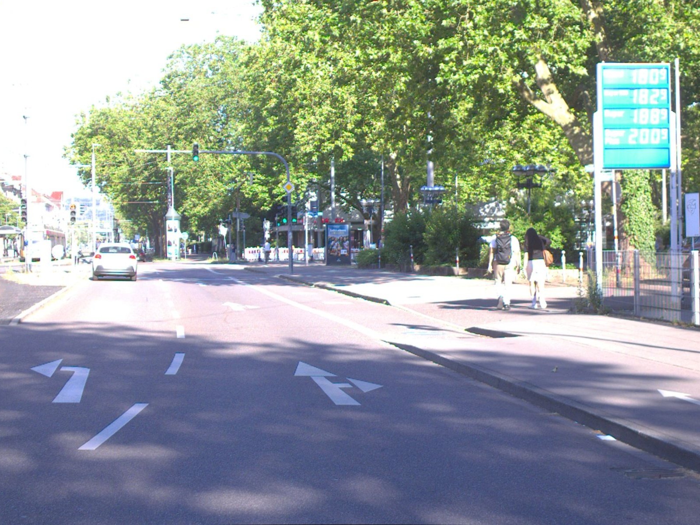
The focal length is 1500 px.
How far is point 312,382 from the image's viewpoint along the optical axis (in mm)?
15178

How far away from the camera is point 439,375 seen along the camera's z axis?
16.2 m

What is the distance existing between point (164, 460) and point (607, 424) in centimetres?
411

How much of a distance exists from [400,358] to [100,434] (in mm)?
7707

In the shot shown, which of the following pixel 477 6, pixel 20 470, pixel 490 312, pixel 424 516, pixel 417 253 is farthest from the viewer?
pixel 417 253

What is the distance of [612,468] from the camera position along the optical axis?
395 inches

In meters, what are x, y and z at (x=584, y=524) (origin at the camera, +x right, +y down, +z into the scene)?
(1.24, 1.38, 7.97)

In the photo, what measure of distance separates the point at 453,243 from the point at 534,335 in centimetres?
3730

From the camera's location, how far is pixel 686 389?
43.9 ft

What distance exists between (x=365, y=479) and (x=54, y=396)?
505cm

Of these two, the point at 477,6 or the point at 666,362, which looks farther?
the point at 477,6

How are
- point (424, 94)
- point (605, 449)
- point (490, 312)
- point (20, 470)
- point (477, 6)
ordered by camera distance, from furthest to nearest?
point (424, 94) → point (477, 6) → point (490, 312) → point (605, 449) → point (20, 470)

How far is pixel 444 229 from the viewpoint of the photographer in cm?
5750

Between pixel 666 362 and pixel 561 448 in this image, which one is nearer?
pixel 561 448

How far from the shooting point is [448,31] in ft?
148

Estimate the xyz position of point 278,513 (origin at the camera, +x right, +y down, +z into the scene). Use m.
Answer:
(-0.38, 1.34, 8.07)

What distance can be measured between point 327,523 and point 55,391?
6.53 m

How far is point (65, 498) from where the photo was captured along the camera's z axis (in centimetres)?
837

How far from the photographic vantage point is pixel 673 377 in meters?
14.4

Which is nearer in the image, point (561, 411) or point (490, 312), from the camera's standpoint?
point (561, 411)

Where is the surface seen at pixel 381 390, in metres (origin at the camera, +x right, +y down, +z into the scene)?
(0.30, 1.22, 14.52)

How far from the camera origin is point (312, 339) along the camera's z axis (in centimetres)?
2087

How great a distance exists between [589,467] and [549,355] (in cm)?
725
